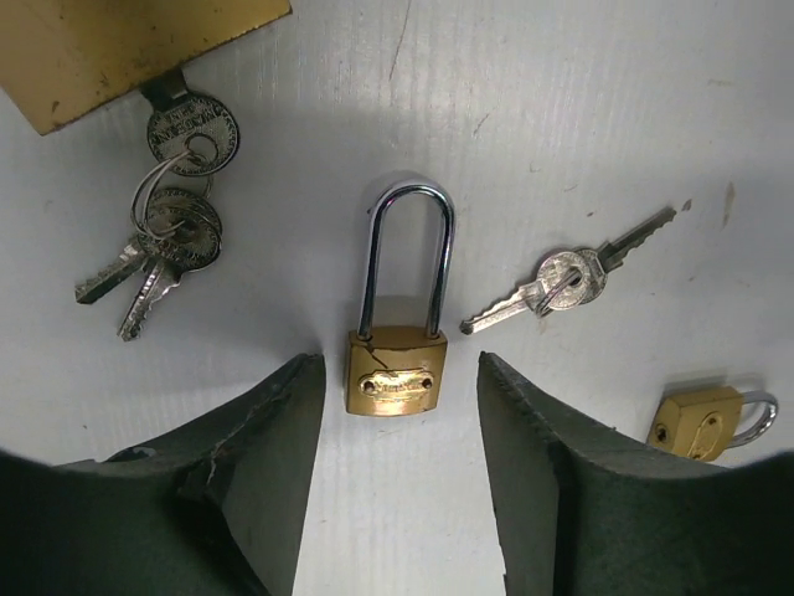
The span of the brass padlock @ (395, 363) along its longest direction is 2.8 inches.
Width-wise, the brass padlock @ (395, 363) comes in at 0.9 inches.
Going straight from the brass padlock @ (395, 363) to the steel shackle @ (410, 186) covers 2.0 inches.
